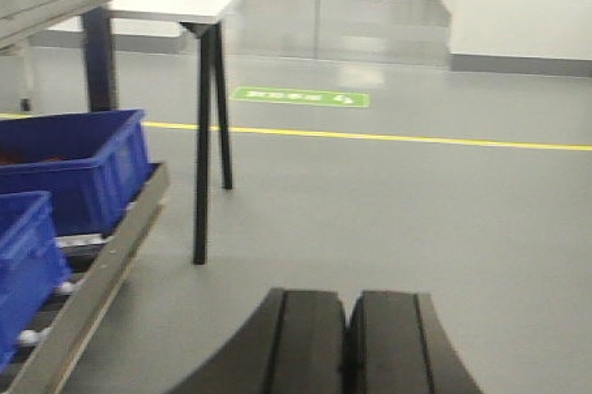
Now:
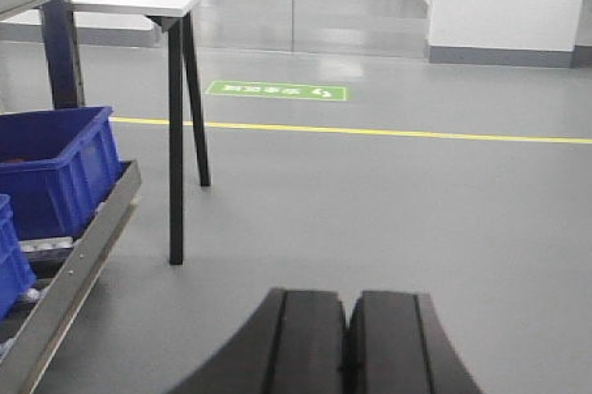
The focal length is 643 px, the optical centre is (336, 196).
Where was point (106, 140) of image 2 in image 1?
[138, 142]
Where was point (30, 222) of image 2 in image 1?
[65, 219]
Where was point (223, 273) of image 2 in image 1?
[245, 272]
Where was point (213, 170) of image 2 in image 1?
[236, 173]
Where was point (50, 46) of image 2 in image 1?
[88, 51]
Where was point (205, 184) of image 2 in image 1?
[228, 187]
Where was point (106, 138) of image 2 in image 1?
[138, 140]
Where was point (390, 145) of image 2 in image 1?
[410, 151]
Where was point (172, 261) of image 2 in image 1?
[196, 261]
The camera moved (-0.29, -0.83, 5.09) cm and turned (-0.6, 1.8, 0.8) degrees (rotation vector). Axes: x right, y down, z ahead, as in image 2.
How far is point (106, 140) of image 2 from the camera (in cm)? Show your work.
Match in image 1: (138, 142)
Lens distortion: small
Without the rotation = (138, 142) rotated by (0.6, -1.8, -0.8) degrees = (115, 138)
Disparity in x = 115 - 106 = 9 px, too small to triangulate
Estimated depth ≈ 151.2 cm
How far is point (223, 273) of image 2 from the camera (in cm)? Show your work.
Match in image 1: (245, 272)
Lens distortion: small
Without the rotation = (245, 272) rotated by (0.6, -1.8, -0.8) degrees = (225, 267)
Disparity in y = 267 - 273 = -6 px, too small to triangulate
Estimated depth ≈ 183.4 cm
